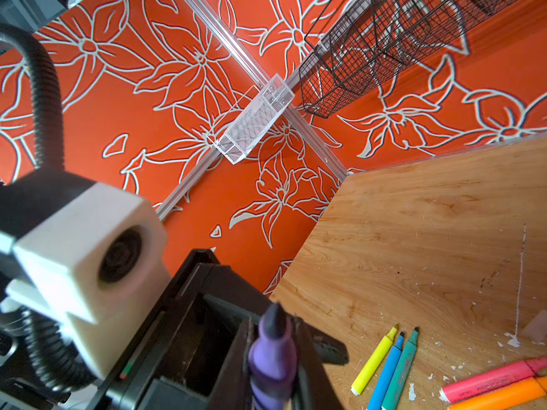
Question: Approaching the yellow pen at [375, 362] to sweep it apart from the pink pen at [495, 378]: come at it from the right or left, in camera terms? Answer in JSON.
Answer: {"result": "right"}

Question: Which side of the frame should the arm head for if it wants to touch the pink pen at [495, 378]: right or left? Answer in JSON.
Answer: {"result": "right"}

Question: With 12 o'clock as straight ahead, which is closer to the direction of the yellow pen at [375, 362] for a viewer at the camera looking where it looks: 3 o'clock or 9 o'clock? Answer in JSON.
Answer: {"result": "3 o'clock"}

